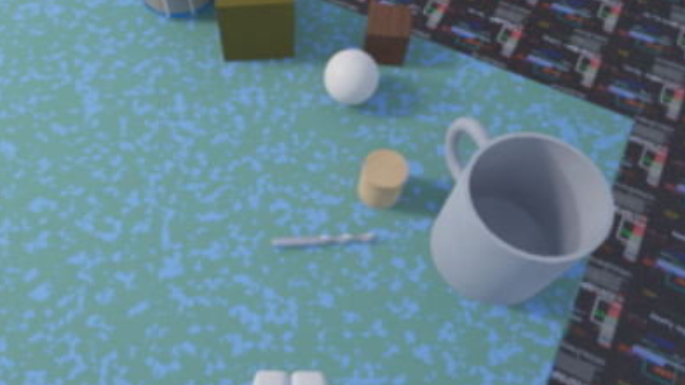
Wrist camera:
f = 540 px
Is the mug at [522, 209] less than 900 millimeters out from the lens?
yes
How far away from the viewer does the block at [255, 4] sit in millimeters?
418 millimeters
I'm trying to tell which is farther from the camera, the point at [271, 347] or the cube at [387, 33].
the cube at [387, 33]
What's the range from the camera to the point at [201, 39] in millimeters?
478 millimeters
